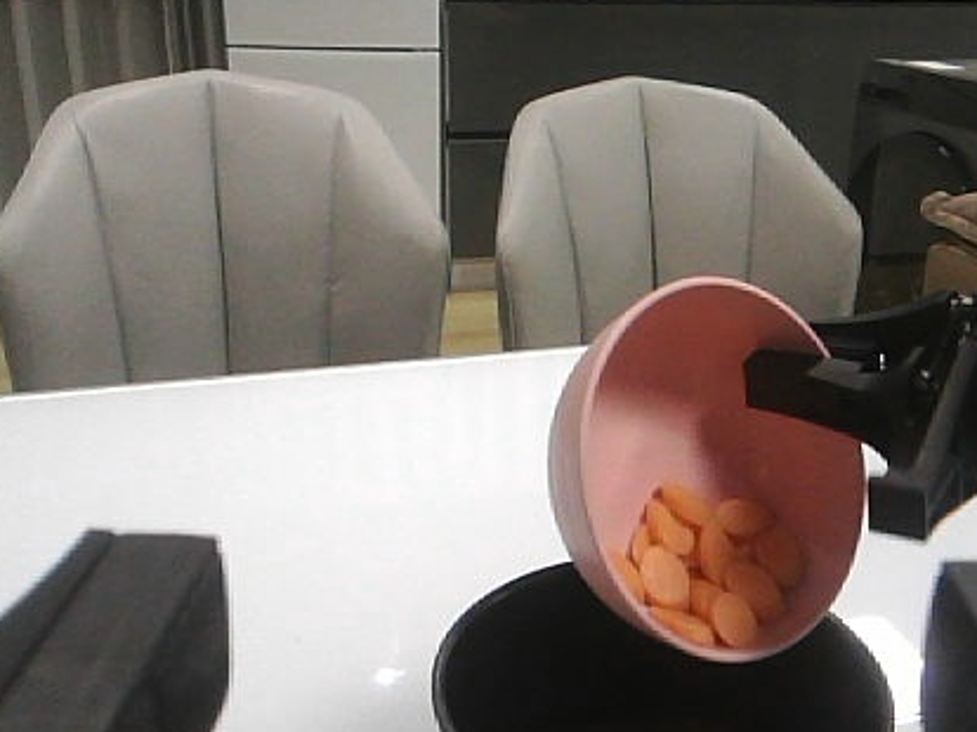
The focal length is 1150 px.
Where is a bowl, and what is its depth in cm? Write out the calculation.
Position in the image: (652, 414)
Edge pixels: (639, 300), (772, 653)
Span in pixels = sqrt((772 - 639)**2 + (653 - 300)**2) = 377 px
True span ~ 13.0 cm
Depth = focal length * true span / span in pixels = 1150 * 13.0 / 377 = 39.7 cm
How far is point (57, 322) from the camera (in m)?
1.21
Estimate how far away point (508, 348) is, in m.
1.36
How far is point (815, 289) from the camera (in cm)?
145.6
